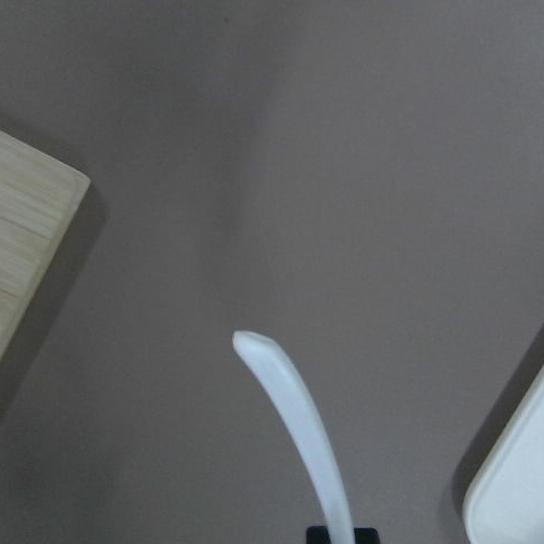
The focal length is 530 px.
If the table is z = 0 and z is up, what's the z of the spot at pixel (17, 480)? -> 0.000 meters
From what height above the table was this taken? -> 0.271 meters
